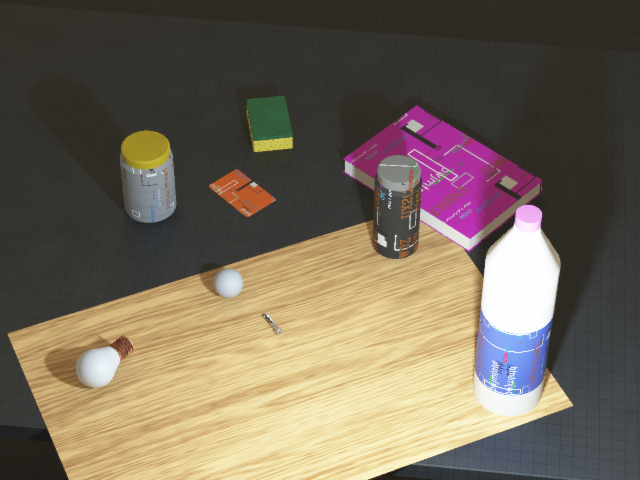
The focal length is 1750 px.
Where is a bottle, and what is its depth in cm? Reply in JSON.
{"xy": [516, 317], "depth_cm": 206.2}
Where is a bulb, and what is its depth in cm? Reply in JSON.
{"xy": [102, 362], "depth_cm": 219.2}
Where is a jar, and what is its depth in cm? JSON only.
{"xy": [397, 207], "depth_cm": 230.6}
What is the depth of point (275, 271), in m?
2.367
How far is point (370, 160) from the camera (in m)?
2.486
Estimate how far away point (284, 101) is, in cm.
257.2
